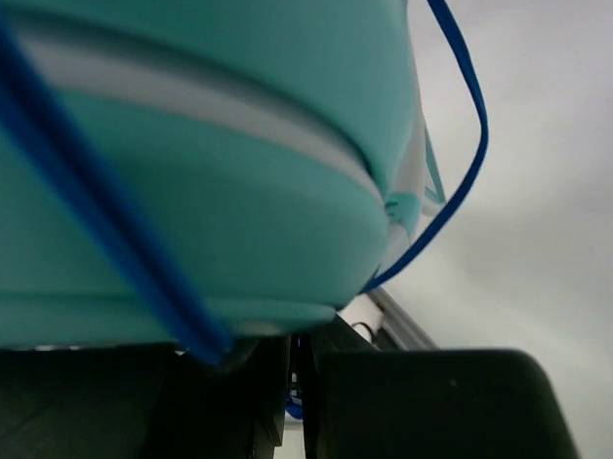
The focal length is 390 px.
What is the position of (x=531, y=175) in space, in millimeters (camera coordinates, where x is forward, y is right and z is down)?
(300, 177, -42)

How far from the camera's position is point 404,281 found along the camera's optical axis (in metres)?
0.52

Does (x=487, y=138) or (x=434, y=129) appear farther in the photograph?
(x=434, y=129)

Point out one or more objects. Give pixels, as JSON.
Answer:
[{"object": "blue cable", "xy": [464, 181]}, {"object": "teal cup", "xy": [190, 191]}]

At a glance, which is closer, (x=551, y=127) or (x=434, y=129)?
(x=551, y=127)

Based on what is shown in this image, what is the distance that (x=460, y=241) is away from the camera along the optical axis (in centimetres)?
39.2

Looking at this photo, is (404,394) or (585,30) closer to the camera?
(404,394)

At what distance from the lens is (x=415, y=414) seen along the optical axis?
0.03m

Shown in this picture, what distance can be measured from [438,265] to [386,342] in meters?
0.17

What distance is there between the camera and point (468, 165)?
1.279 feet

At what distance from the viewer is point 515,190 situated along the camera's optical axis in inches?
12.45

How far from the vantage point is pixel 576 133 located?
0.856 feet

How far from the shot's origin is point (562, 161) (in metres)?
0.27

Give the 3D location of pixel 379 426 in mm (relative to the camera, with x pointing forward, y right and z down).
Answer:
(29, 6, 15)

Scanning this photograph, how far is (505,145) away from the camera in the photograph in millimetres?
336

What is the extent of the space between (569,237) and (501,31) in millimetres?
212

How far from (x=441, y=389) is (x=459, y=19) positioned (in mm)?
499

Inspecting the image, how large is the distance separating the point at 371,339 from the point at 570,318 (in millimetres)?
359
